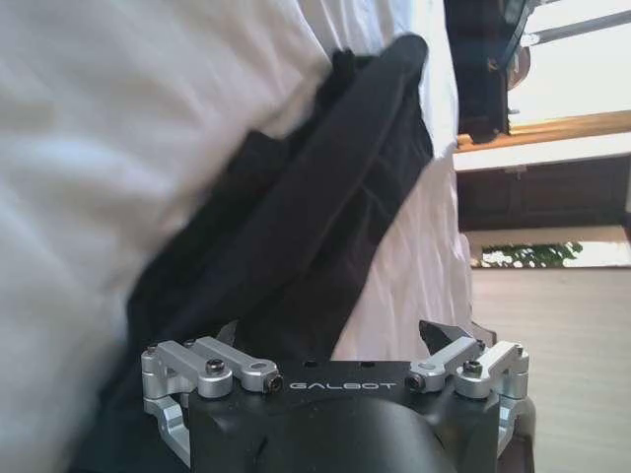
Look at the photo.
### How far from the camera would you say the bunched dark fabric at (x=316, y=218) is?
The camera is 272 mm from the bunched dark fabric at (x=316, y=218).

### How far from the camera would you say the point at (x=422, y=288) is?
The camera is 607 mm from the point at (x=422, y=288).

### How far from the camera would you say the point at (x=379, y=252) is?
The camera is 435 mm from the point at (x=379, y=252).

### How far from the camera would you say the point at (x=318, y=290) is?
The camera is 300 mm from the point at (x=318, y=290).

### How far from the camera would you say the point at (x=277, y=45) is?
The camera is 267 mm from the point at (x=277, y=45).

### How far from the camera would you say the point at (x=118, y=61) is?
The camera is 164 mm from the point at (x=118, y=61).

